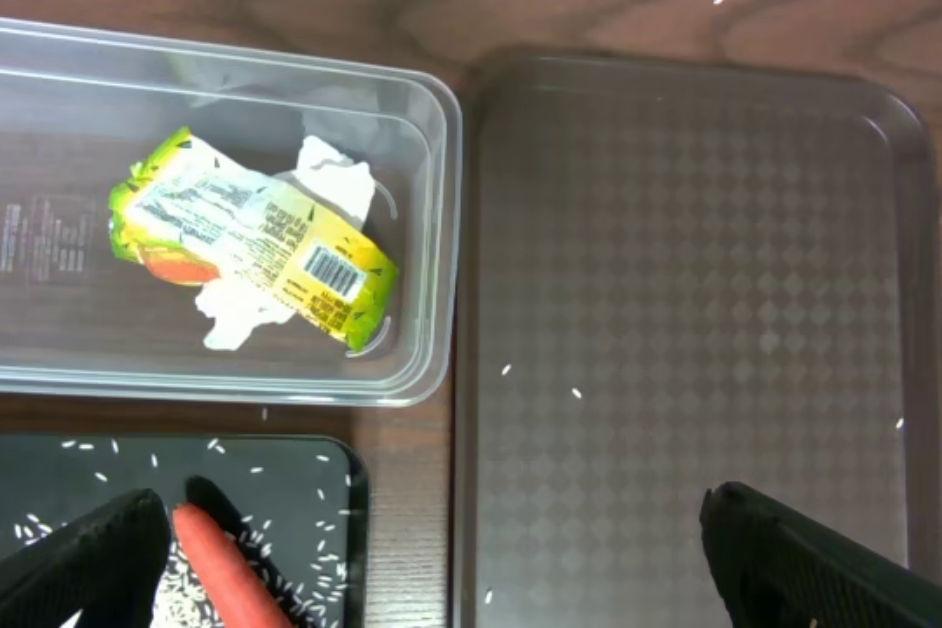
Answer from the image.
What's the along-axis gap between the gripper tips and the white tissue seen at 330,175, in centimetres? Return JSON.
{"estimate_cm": 21.6}
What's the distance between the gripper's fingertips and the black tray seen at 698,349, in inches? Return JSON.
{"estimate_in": 11.4}
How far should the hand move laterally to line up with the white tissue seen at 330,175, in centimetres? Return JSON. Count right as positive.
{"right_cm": -5.3}
